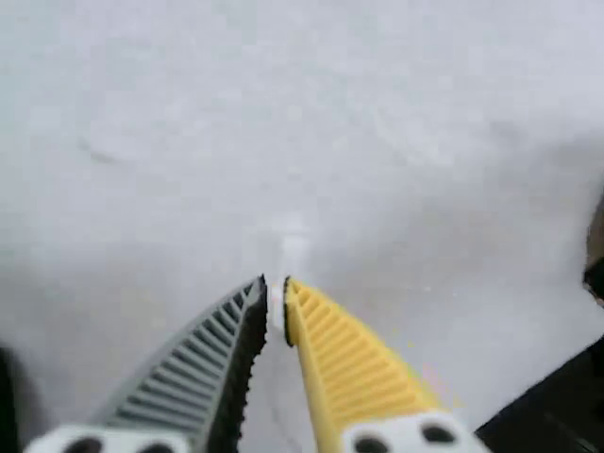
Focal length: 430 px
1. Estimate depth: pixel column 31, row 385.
Looks like 23.5 cm.
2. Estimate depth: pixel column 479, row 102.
Looks like 18.3 cm.
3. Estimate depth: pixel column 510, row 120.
Looks like 18.6 cm.
